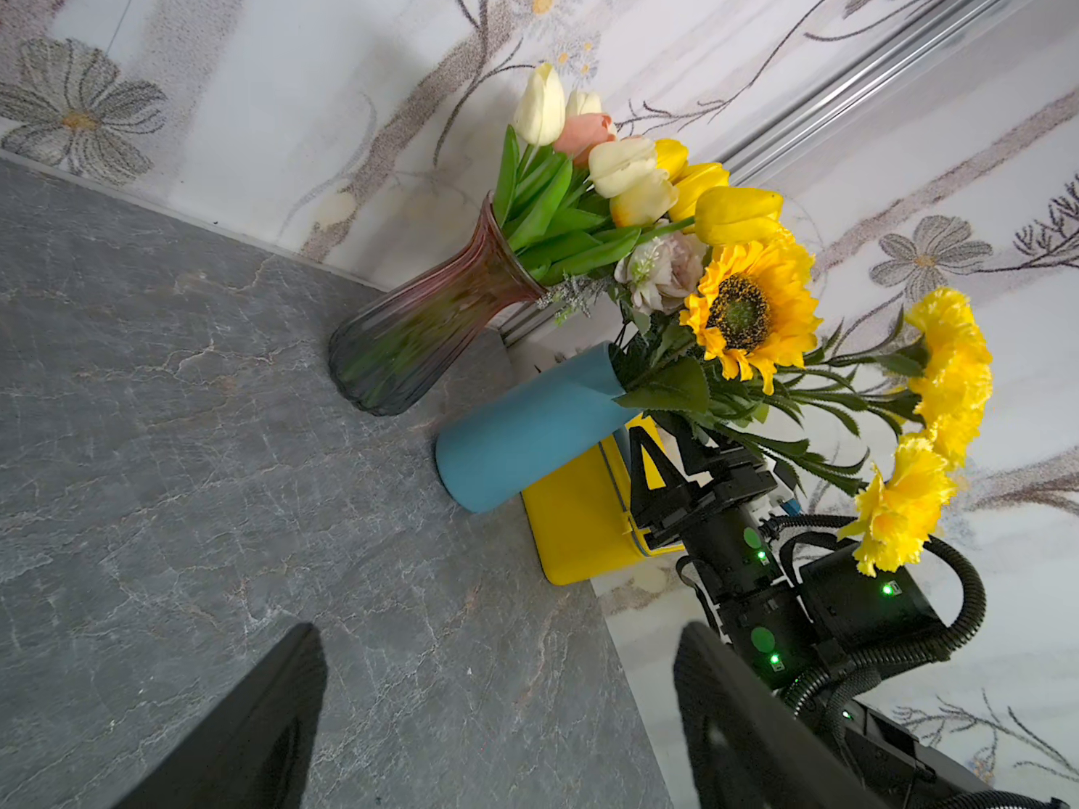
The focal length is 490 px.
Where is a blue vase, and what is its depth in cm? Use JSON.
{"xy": [518, 437], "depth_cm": 46.4}
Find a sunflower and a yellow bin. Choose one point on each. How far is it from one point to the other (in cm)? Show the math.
Sunflower: at (751, 307), depth: about 31.2 cm
Yellow bin: at (591, 539), depth: about 54.3 cm
Gap across the image: about 22.0 cm
Depth gap = 54.3 - 31.2 = 23.1 cm
Distance = sqrt(gap across the image^2 + depth gap^2) = sqrt(22.0^2 + 23.1^2) = 31.9 cm
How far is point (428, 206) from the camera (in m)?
0.54
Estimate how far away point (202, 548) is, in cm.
30.3
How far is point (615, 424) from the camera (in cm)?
43.8
